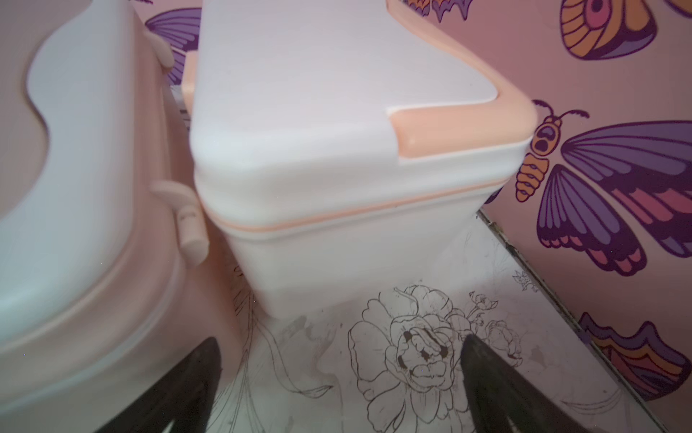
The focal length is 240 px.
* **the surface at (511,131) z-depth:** 10.2 cm.
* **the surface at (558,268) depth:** 25.6 cm.
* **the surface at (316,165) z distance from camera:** 8.1 cm.
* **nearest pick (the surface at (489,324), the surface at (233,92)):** The surface at (233,92).
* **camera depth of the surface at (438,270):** 23.3 cm.
